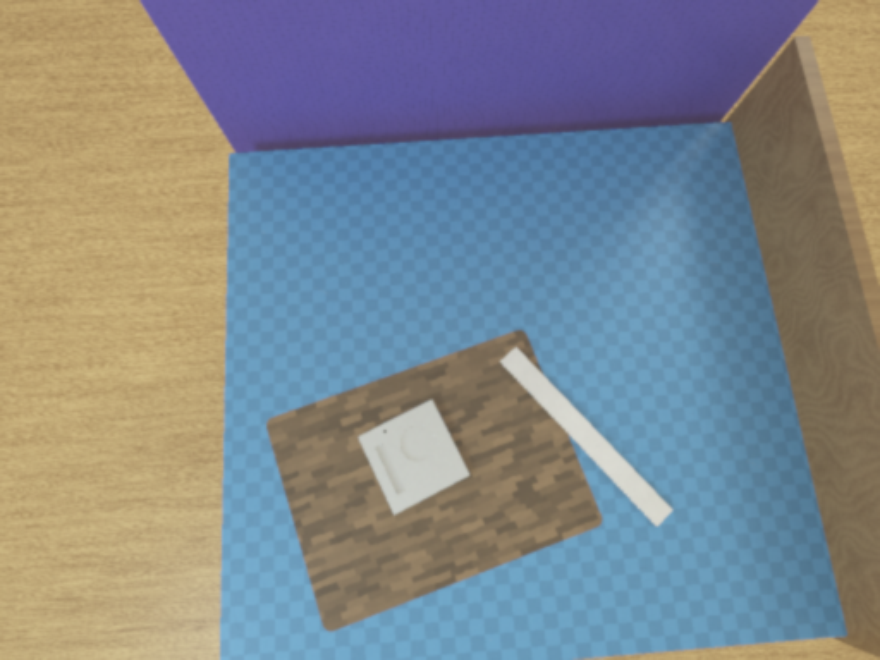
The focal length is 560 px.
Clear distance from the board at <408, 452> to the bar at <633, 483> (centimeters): 10.9 cm
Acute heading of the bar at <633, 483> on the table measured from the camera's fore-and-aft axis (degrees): 44 degrees
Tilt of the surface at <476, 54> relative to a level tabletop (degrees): 90 degrees
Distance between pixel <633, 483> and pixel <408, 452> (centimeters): 29.9 cm
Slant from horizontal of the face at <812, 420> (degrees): 90 degrees
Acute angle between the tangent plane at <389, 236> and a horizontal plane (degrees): 0 degrees
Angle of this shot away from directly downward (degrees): 14 degrees
